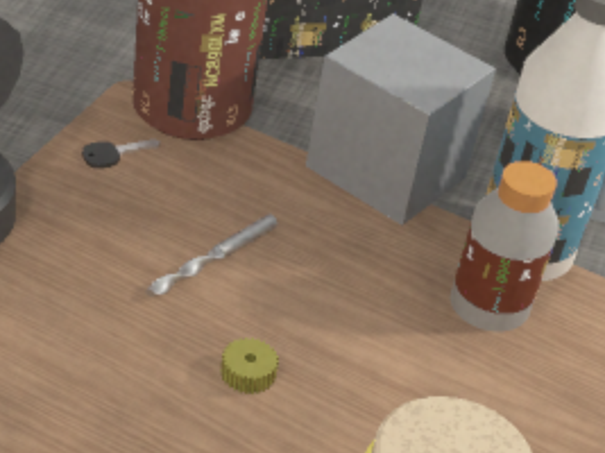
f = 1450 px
please estimate depth for the bottle at (x=506, y=250)
[A] 520 mm
[B] 1381 mm
[C] 847 mm
[C]
please estimate depth for the jar at (x=200, y=19)
[A] 590 mm
[B] 1435 mm
[C] 2238 mm
[D] 920 mm
[D]
please estimate depth for the spot at pixel (x=152, y=288)
[A] 868 mm
[B] 462 mm
[A]
please estimate depth for the spot at pixel (x=263, y=234)
[A] 1556 mm
[B] 923 mm
[C] 547 mm
[D] 324 mm
[B]
please estimate depth for the spot at pixel (x=69, y=50)
[A] 406 mm
[B] 653 mm
[C] 252 mm
[D] 1050 mm
[D]
please estimate depth for the spot at pixel (x=141, y=75)
[A] 1707 mm
[B] 972 mm
[C] 3000 mm
[B]
What is the direct line distance between the bottle at (x=506, y=250) and the jar at (x=200, y=19)?
[A] 58 mm
[B] 241 mm
[C] 118 mm
[B]
Distance of the spot at pixel (x=157, y=32) from the lens?
[A] 1371 mm
[B] 439 mm
[C] 641 mm
[D] 938 mm
[D]
